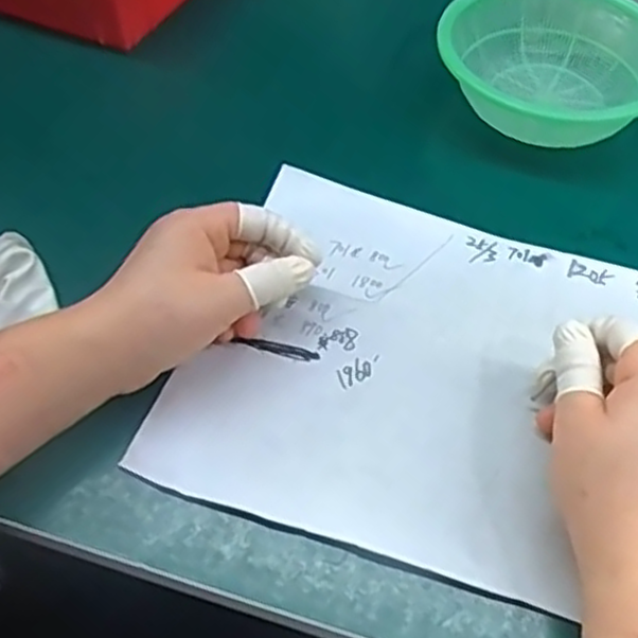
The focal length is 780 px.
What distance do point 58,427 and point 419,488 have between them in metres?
0.17

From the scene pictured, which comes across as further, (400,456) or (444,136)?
(444,136)

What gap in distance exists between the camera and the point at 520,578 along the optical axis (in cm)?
34.5

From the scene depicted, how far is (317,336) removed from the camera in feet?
1.41

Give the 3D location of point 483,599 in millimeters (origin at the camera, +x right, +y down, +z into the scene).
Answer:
(72, 120, 343)

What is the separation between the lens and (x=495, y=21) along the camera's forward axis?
1.864 feet

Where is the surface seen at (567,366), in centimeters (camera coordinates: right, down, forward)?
(11.5, 2.2, 35.3)

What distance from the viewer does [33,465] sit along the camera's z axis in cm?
39.1

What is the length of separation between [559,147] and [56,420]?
356mm

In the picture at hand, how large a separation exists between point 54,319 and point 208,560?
0.13 m

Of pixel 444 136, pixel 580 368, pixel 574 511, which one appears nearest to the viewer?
pixel 574 511

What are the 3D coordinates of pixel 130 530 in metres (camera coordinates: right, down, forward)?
(-0.083, 0.094, 0.371)

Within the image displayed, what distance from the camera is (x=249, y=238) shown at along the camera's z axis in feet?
1.35

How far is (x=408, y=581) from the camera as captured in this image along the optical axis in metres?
0.35

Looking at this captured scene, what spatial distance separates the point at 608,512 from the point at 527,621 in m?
0.07

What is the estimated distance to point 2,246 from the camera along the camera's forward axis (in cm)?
43.9

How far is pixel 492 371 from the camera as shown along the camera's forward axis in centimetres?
41.0

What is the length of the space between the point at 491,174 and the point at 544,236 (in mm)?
82

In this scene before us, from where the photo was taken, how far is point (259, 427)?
1.309 ft

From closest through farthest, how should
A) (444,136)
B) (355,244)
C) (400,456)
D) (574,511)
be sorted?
(574,511) → (400,456) → (355,244) → (444,136)

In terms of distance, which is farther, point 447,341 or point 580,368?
point 447,341

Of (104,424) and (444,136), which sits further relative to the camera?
(444,136)

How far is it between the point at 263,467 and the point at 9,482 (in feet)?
0.38
